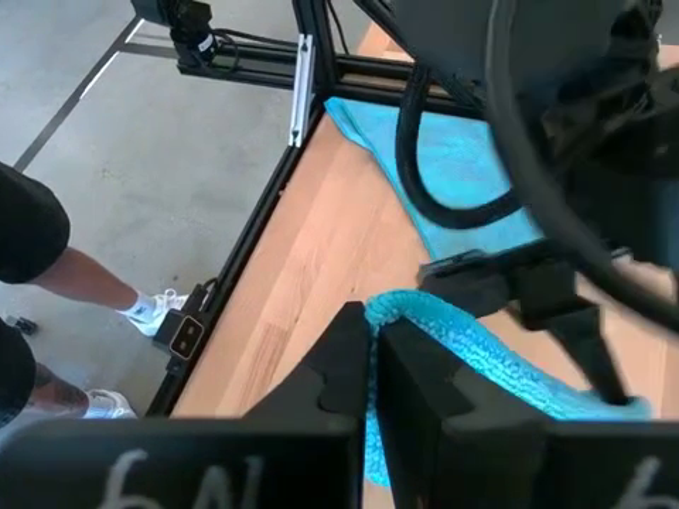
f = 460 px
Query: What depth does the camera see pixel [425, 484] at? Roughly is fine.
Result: 68 mm
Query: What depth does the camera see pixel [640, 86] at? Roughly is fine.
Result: 173 mm
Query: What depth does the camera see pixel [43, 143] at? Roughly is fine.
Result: 2056 mm
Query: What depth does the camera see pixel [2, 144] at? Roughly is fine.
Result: 2100 mm
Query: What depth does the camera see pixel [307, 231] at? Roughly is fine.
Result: 606 mm
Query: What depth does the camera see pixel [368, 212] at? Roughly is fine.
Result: 605 mm
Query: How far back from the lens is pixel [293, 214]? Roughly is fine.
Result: 624 mm
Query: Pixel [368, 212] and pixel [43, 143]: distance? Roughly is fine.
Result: 2075 mm
